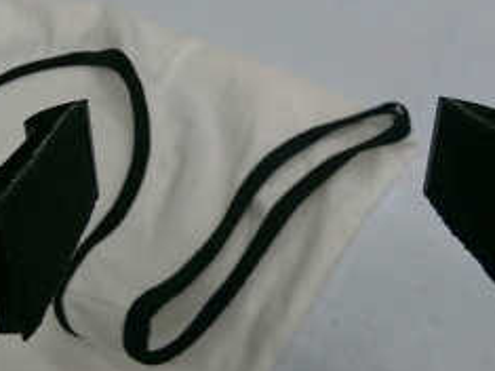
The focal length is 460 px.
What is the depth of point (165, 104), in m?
0.27
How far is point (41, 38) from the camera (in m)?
0.32
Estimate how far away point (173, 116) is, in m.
0.26
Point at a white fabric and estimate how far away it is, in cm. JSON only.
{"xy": [230, 106], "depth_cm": 26.3}
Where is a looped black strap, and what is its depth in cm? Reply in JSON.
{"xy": [156, 298], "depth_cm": 19.7}
